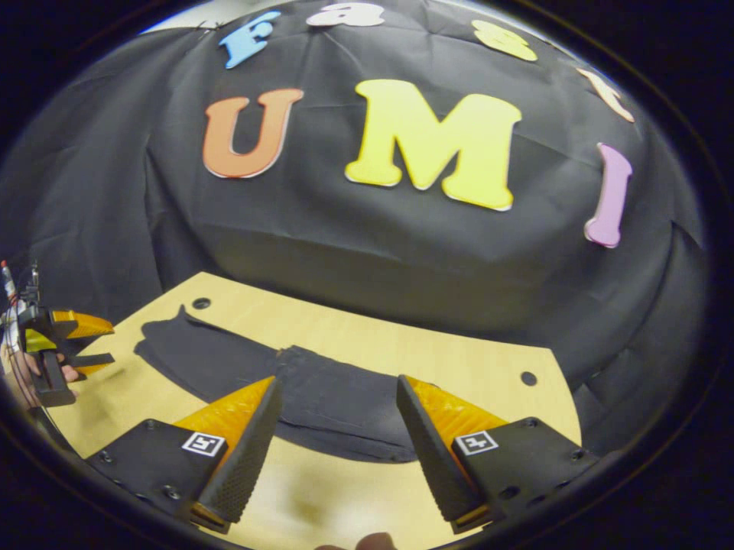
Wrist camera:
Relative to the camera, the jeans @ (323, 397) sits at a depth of 343 mm.
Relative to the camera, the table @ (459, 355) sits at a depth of 536 mm.
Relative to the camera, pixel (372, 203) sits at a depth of 512 mm.
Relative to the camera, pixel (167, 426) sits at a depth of 54 mm.
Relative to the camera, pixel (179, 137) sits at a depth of 380 mm.
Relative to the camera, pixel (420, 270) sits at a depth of 558 mm.
